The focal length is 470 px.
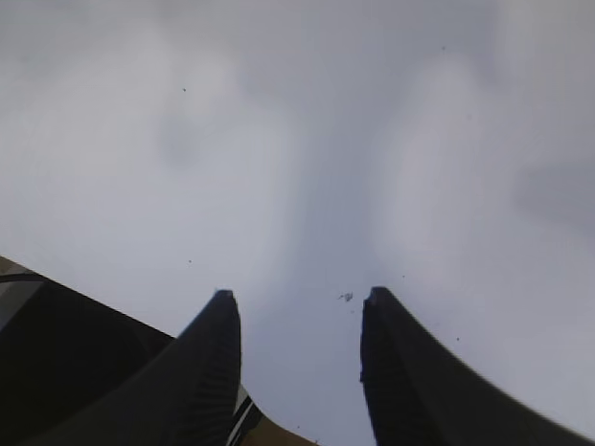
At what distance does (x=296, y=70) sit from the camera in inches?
9.55

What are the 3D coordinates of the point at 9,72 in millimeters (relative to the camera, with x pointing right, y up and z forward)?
(-161, 84, 263)

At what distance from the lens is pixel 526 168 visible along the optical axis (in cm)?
24.1

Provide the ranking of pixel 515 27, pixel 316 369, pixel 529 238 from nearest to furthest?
pixel 515 27, pixel 529 238, pixel 316 369

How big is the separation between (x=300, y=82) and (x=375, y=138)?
1.93 inches

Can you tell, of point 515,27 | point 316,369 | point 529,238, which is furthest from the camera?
point 316,369

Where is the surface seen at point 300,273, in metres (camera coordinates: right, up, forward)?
(0.002, -0.029, 0.274)

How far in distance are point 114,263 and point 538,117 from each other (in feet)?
0.82

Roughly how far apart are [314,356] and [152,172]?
0.14 m

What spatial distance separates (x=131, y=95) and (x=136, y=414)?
223 millimetres

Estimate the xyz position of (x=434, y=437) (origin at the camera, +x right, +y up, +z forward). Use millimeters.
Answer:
(18, -29, 64)

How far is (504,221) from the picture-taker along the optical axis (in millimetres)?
250

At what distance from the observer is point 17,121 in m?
0.27

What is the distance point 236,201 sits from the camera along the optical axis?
0.27 m

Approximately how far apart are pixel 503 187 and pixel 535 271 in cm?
5.0

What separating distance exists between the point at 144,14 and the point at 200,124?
0.06 meters

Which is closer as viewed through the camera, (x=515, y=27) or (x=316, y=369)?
(x=515, y=27)

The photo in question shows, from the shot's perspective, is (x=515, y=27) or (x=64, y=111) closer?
(x=515, y=27)

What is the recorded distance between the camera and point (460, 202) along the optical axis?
0.822 feet

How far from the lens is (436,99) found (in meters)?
0.24

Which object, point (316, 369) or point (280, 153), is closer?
point (280, 153)

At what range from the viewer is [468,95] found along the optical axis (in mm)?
235

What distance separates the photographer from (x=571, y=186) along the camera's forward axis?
0.24m
